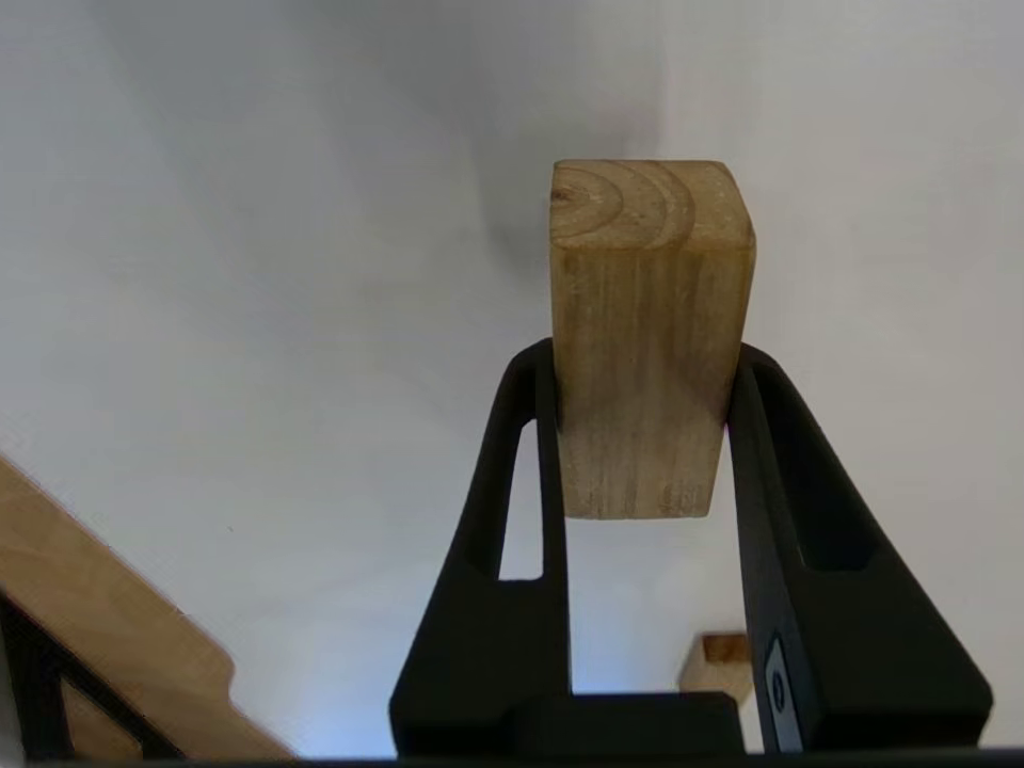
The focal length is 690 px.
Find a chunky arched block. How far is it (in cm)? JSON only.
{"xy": [644, 332], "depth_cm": 10.1}
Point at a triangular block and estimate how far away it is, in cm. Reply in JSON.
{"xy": [716, 665], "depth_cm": 31.4}
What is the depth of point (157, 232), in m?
0.146
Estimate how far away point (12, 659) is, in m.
0.274
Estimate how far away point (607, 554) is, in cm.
25.4
